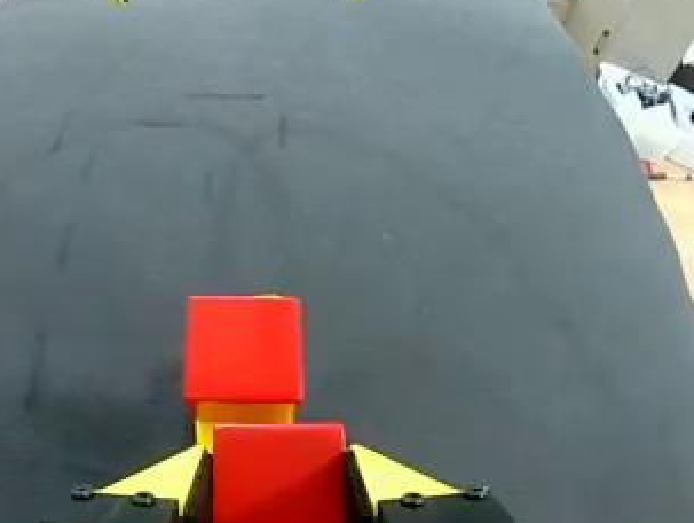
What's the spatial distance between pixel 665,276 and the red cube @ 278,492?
14.5 inches
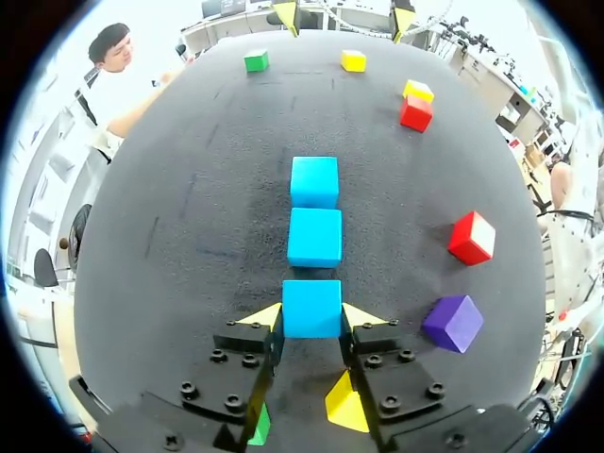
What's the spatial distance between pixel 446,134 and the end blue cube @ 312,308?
10.0 inches
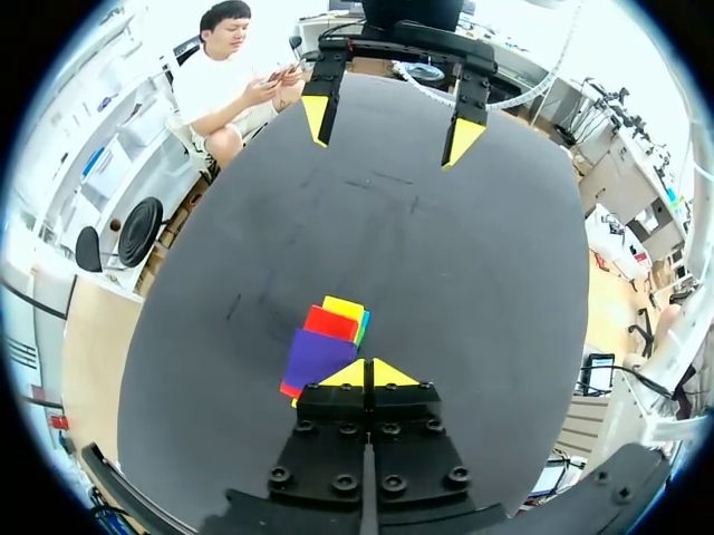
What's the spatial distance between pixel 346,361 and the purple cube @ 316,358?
0.7 inches
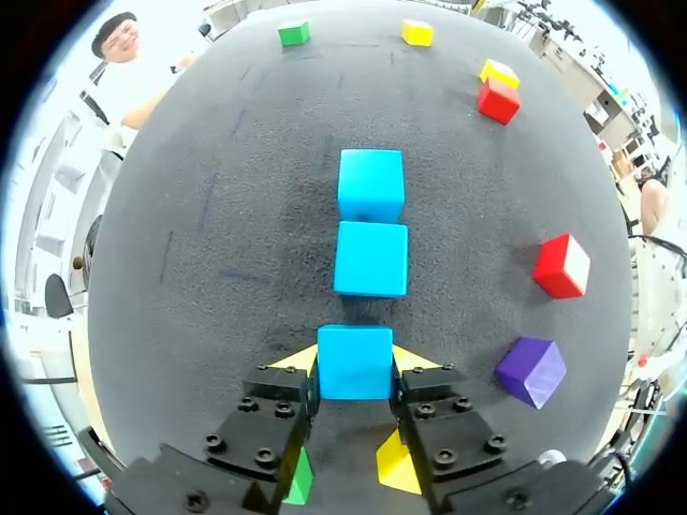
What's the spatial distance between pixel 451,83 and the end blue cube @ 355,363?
9.7 inches
